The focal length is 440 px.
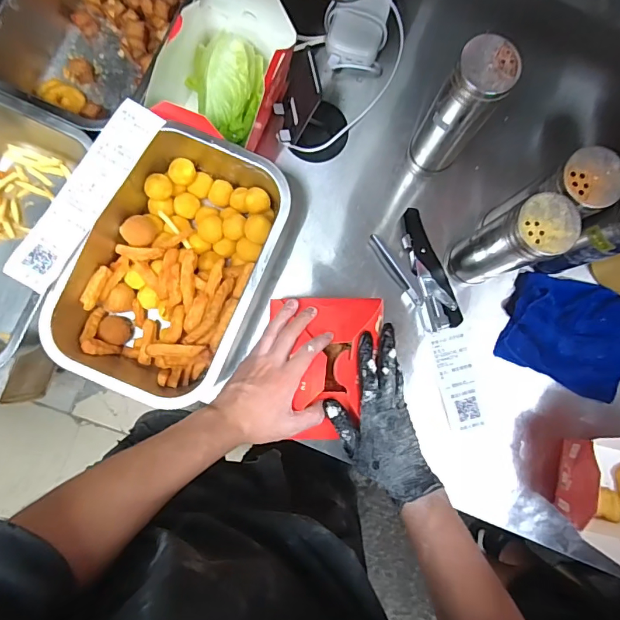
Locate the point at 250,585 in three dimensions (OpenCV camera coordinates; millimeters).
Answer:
(-42, 193, 308)

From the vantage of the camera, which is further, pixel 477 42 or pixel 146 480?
pixel 477 42

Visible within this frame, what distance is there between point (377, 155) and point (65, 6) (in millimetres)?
644

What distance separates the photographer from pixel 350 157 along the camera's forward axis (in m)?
1.055

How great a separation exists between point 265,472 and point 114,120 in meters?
0.451

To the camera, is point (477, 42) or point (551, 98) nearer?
point (477, 42)

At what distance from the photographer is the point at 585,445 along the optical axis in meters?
0.532

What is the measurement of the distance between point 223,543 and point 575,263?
507 millimetres

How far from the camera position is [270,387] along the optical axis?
0.486 metres

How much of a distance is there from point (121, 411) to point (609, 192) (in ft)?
4.477

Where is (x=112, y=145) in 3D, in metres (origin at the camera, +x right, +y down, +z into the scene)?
(-0.231, -0.192, 0.515)

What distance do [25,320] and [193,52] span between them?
407mm

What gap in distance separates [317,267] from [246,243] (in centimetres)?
61.8

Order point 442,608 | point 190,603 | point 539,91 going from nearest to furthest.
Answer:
point 190,603, point 442,608, point 539,91

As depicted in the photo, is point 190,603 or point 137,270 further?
point 137,270

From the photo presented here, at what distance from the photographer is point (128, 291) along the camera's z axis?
578 mm

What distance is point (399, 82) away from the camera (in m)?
0.937

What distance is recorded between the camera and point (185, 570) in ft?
0.954

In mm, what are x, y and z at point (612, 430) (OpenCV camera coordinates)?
(415, 165, 606)

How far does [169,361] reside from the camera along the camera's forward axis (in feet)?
1.830

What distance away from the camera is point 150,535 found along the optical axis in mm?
373

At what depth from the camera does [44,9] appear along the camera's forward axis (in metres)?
0.601

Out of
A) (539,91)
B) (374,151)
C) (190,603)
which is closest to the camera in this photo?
(190,603)
